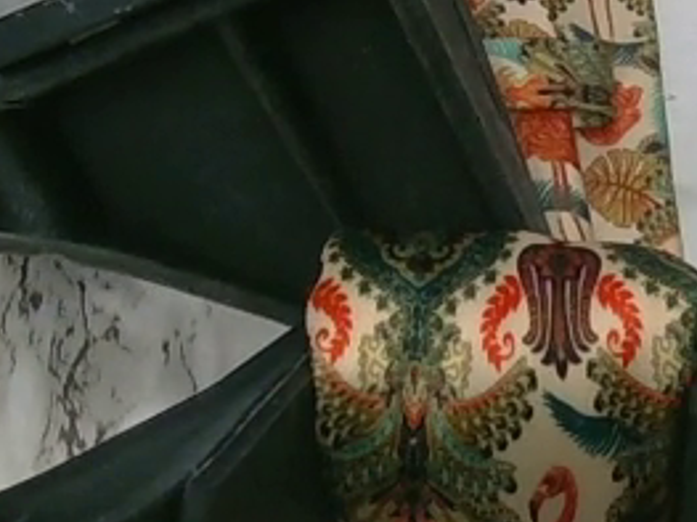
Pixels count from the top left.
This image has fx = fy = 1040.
Measured from the camera, the spot at pixel column 661, row 441 is 4.4 inches away.
Relative to the camera, the spot at pixel column 377, row 78 sits at a depth of 5.4 inches.
The distance between the lens and the spot at pixel column 282, row 412 is 4.3 inches.
